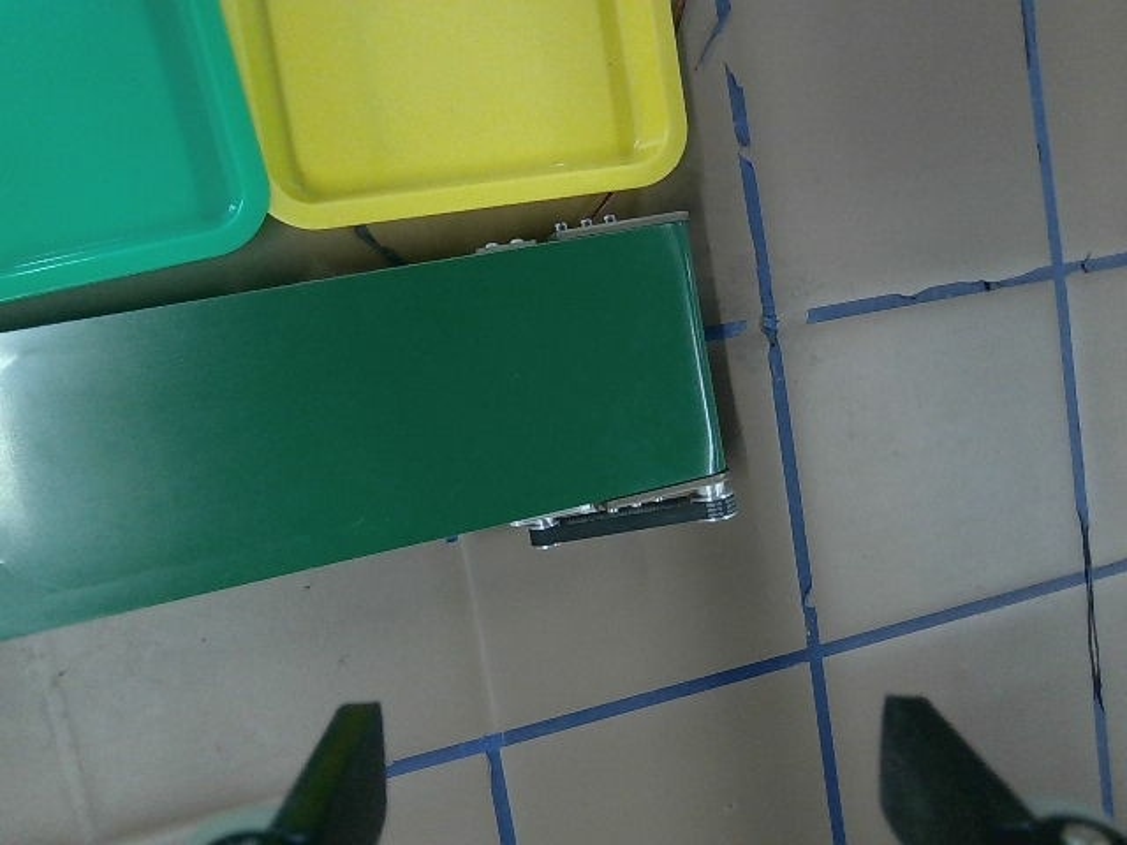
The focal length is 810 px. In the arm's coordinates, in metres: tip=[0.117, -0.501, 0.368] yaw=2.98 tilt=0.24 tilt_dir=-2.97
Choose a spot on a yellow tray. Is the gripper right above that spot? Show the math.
Yellow tray: at (397, 110)
Where the gripper would land: (471, 520)
Offset right in the image ≈ -0.036 m
Offset up in the image ≈ 0.243 m
Image right, in the arm's axes = (cos(yaw), sin(yaw)) = (cos(2.98), sin(2.98)) = (-0.987, 0.161)
Image up, in the arm's axes = (-sin(yaw), cos(yaw)) = (-0.161, -0.987)
Move = offset right × image right + offset up × image up = -0.036 × (-0.987, 0.161) + 0.243 × (-0.161, -0.987) = (-0.004, -0.246) m
Goal = tip + move = (0.117, -0.501) + (-0.004, -0.246) = (0.113, -0.747) m
Length of the move = √((-0.004)² + (-0.246)²) = 0.246 m
Lined up (within 0.02 m)? 0.246 ≥ 0.02, so no
